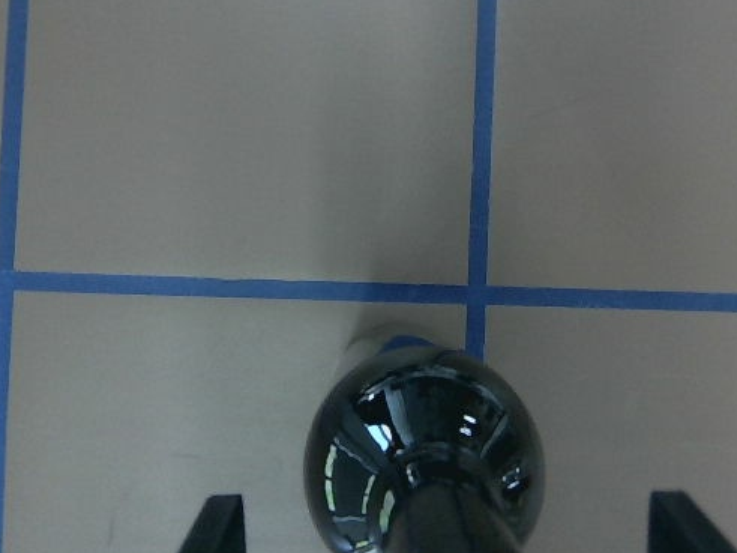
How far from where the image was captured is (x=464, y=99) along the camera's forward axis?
35.7 cm

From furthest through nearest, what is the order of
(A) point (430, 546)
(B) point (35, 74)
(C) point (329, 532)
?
(B) point (35, 74)
(C) point (329, 532)
(A) point (430, 546)

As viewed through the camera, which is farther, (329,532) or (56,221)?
(56,221)

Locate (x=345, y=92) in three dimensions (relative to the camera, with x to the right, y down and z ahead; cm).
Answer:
(-1.2, -9.5, 35.7)

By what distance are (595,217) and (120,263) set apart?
24.5cm

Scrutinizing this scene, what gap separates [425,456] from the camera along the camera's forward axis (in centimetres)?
18.4

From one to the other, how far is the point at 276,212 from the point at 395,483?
204 mm

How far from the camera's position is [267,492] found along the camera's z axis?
0.357 m

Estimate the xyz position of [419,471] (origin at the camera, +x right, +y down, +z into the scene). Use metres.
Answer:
(0.013, 0.049, 0.178)

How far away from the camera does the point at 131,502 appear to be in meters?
0.357

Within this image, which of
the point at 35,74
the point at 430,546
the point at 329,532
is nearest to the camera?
the point at 430,546

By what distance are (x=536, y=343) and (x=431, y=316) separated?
2.22 inches

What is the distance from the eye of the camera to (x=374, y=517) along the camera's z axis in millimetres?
182

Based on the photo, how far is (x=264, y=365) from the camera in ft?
1.172

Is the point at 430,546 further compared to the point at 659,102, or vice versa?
the point at 659,102

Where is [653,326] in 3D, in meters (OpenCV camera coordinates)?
(0.149, 0.026, 0.358)

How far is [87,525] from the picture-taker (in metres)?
0.357

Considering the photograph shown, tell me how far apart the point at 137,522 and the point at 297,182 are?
0.623 feet

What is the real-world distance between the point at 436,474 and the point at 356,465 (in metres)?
0.027

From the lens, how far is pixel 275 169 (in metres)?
0.357

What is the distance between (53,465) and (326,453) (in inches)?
8.67

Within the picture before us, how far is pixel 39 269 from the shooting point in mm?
356
